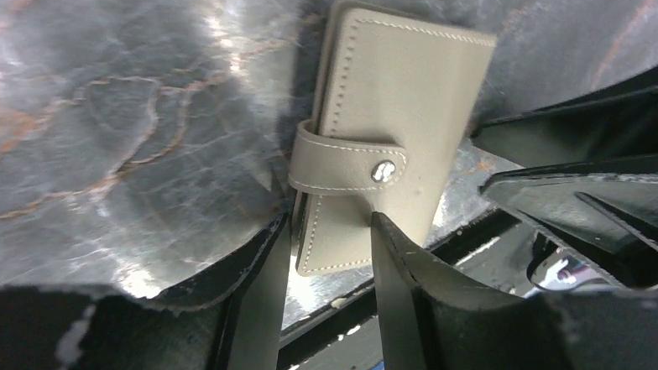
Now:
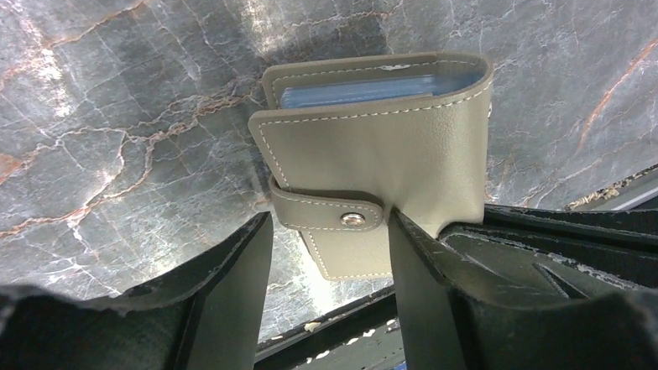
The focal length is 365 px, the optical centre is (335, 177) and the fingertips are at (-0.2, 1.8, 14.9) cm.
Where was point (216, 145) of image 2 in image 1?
[257, 98]
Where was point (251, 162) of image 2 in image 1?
[292, 118]
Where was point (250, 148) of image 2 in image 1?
[292, 101]
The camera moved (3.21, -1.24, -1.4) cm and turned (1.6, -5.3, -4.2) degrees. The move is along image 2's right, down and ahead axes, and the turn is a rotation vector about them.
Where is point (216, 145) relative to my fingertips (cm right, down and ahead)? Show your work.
Match in image 1: (257, 98)
Lens distortion: small
With the camera's turn undone = (257, 98) rotated by (-1.6, 5.3, 4.2) degrees = (298, 106)
Parallax in x = 298 - 216 = 82 px
Pixels from centre = 298 - 335 = -37 px
Depth = (focal length · move right - pixels from centre · move ahead) / parallax = (365 · 3.21 - (-37) · (-1.4)) / 82 = (1171.65 - 51.8) / 82 = 1119.85 / 82 = 13.7 cm
Right of the camera = (x - centre x) · depth / focal length = (216 - 335) · 13.7 / 365 = -4.5 cm
Down from the camera = (y - centre y) · depth / focal length = (145 - 177) · 13.7 / 365 = -1.2 cm
From the fingertips = (right, down, depth) - fingertips = (-4.5, -1.2, 13.7) - (-0.2, 1.8, 14.9) = (-4.3, -3.0, -1.2) cm
Between the fingers? no
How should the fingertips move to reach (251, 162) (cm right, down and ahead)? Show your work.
Match in image 1: (292, 118)
Lens distortion: small
With the camera's turn undone = (292, 118) rotated by (-1.6, 5.3, 4.2) degrees = (330, 127)
Parallax in x = 330 - 251 = 79 px
Pixels from centre = 330 - 335 = -5 px
Depth = (focal length · move right - pixels from centre · move ahead) / parallax = (365 · 3.21 - (-5) · (-1.4)) / 79 = (1171.65 - 7) / 79 = 1164.65 / 79 = 14.7 cm
Right of the camera = (x - centre x) · depth / focal length = (251 - 335) · 14.7 / 365 = -3.4 cm
Down from the camera = (y - centre y) · depth / focal length = (162 - 177) · 14.7 / 365 = -0.6 cm
From the fingertips = (right, down, depth) - fingertips = (-3.4, -0.6, 14.7) - (-0.2, 1.8, 14.9) = (-3.2, -2.4, -0.2) cm
Between the fingers? no
